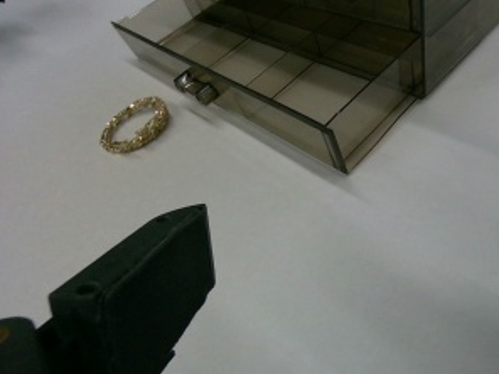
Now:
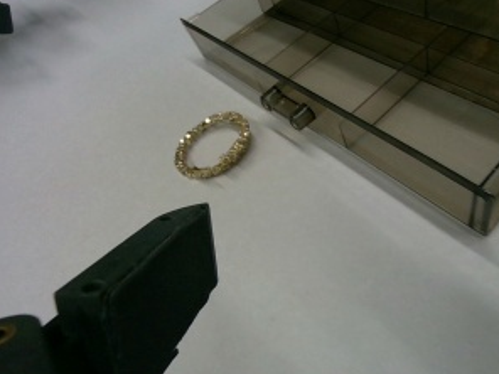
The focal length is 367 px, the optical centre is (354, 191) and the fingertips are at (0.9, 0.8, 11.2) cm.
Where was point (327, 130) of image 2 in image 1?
[232, 105]
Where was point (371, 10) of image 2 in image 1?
[284, 10]
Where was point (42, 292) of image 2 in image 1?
out of view
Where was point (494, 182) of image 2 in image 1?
[338, 123]
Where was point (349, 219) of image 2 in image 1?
[242, 172]
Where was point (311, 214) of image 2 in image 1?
[211, 172]
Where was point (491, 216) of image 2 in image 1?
[348, 155]
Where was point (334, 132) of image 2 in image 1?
[235, 105]
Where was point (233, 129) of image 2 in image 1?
[155, 111]
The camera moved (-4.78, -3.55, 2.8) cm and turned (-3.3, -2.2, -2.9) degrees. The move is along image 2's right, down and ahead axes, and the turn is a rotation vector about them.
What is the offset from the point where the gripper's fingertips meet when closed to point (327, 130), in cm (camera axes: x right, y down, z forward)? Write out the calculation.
Same point in image 1: (232, 105)
Lens distortion: small
Without the rotation = (232, 105) rotated by (3.3, 2.2, 2.9) degrees = (251, 78)
Shift in x = 251 − 327 = -76 px
Pixels from centre = 251 − 354 = -103 px
Depth = (focal length × move right − pixels from centre × move ahead) / shift = (367 × (-4.78) − (-103) × 2.8) / (-76) = (-1754.26 − (-288.4)) / (-76) = -1465.86 / (-76) = 19.3 cm
Right of the camera = (x − centre x) × depth / focal length = (327 − 354) × 19.3 / 367 = -1.4 cm
Down from the camera = (y − centre y) × depth / focal length = (130 − 191) × 19.3 / 367 = -3.2 cm
From the fingertips = (right, down, depth) − fingertips = (-1.4, -3.2, 19.3) − (0.9, 0.8, 11.2) = (-2.3, -4.0, 8.1) cm
Between the fingers? no
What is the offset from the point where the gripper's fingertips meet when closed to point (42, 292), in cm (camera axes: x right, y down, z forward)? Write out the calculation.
Same point in image 1: out of view, so can't triangulate
Estimated depth ≈ 16.6 cm
Right of the camera = (x − centre x) × depth / focal length = (42 − 354) × 16.6 / 367 = -14.1 cm
Down from the camera = (y − centre y) × depth / focal length = (292 − 191) × 16.6 / 367 = 4.6 cm
From the fingertips = (right, down, depth) − fingertips = (-14.1, 4.6, 16.6) − (0.9, 0.8, 11.2) = (-15.0, 3.8, 5.4) cm
Between the fingers? no
